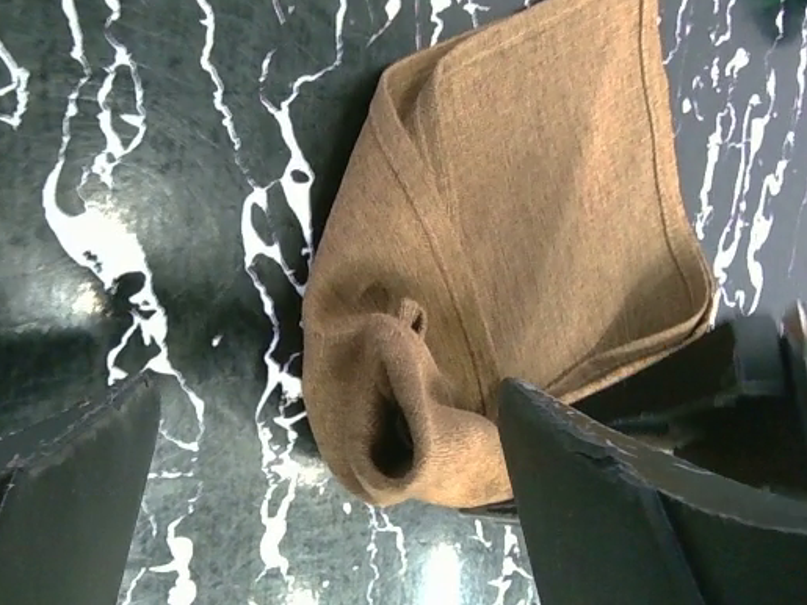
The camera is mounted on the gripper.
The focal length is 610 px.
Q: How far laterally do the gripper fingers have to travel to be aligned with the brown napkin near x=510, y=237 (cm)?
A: right 7.1 centimetres
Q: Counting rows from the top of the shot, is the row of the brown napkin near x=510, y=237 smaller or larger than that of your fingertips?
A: smaller
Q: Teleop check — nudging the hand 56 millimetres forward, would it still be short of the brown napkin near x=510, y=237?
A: yep
